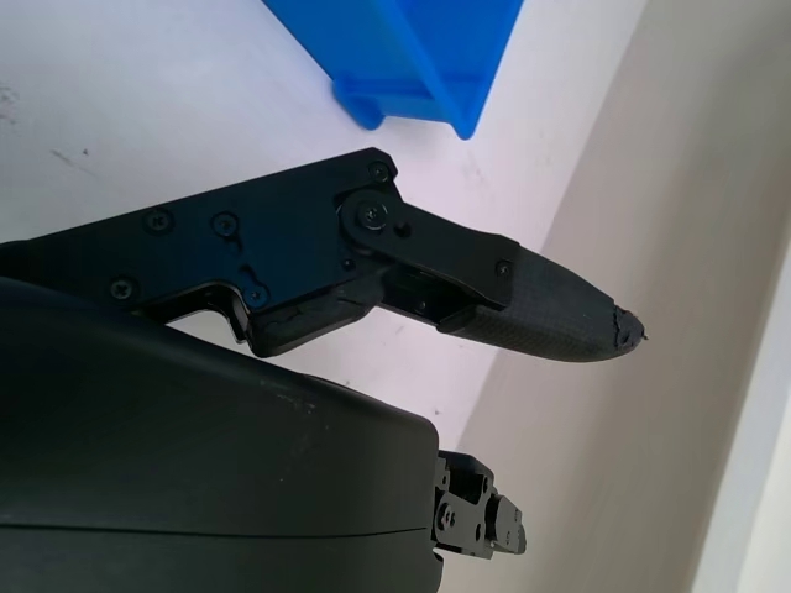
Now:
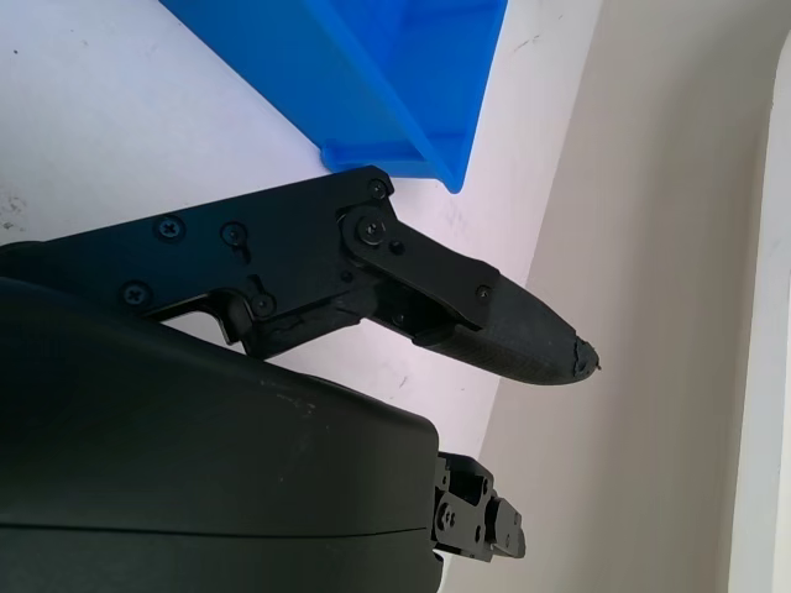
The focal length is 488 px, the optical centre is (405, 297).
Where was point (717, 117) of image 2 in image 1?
[770, 93]
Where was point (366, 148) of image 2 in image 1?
[377, 83]
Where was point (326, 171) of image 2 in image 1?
[337, 108]
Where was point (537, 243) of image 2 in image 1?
[557, 208]
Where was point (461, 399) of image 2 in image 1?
[457, 354]
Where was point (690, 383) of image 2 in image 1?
[691, 366]
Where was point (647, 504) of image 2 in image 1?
[628, 477]
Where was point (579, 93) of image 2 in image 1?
[625, 53]
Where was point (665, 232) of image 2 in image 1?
[692, 210]
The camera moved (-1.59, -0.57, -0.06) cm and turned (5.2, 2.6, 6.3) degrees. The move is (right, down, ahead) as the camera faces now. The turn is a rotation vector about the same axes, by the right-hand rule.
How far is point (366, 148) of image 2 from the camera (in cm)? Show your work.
Same point in image 1: (377, 83)
Lens distortion: small
With the camera's turn undone = (377, 83) rotated by (-5.2, -2.6, -6.3) degrees = (336, 138)
Shift in x = 336 - 366 = -30 px
Pixels from centre = 336 - 405 = -69 px
Depth = (focal length · move right - pixels from centre · move ahead) / shift = (488 · (-1.59) - (-69) · (-0.06)) / (-30) = (-775.92 - 4.14) / (-30) = -780.06 / (-30) = 26.0 cm
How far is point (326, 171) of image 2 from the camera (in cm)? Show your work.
Same point in image 1: (337, 108)
Lens distortion: small
With the camera's turn undone = (337, 108) rotated by (-5.2, -2.6, -6.3) degrees = (299, 165)
Shift in x = 299 - 326 = -27 px
Pixels from centre = 299 - 405 = -106 px
Depth = (focal length · move right - pixels from centre · move ahead) / shift = (488 · (-1.59) - (-106) · (-0.06)) / (-27) = (-775.92 - 6.36) / (-27) = -782.28 / (-27) = 29.0 cm
